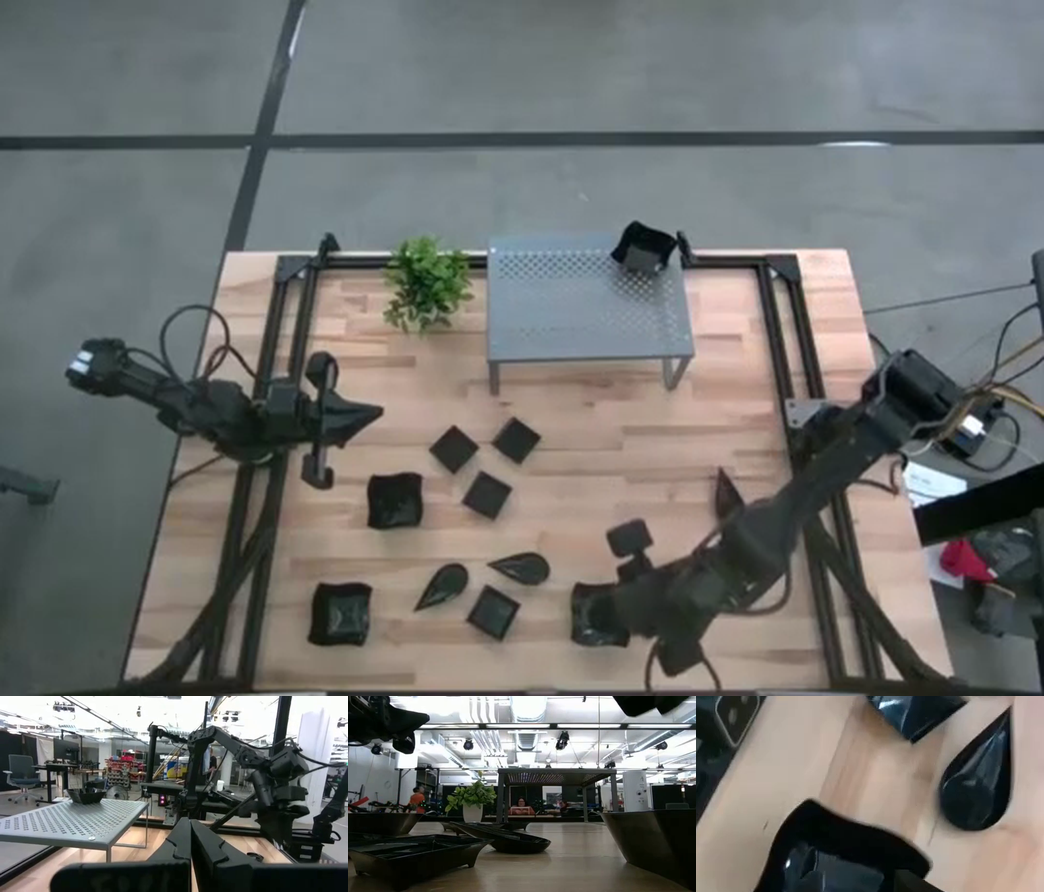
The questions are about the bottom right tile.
Input: How far does the TCP still need to travel forward to reach the level of the teardrop dish at <979, 774> (mm)?
Output: approximately 133 mm
Input: Tell me the up/down offset of the square dish at <912, 696> relative to the end effector's line of sight in the wrist image. Answer in mm.
Output: up by 65 mm
Input: How far must I push the gripper forward so the fingertips line up with the deep wavy-rimmed dish at <836, 859> (mm)?
Output: approximately 92 mm
Input: How much do the fingers need to go left or right to get in line with the square dish at <912, 696> (mm)?
Output: right by 49 mm
Input: would 100 mm of forward travel leave the gripper short of the square dish at <912, 696>
Output: yes
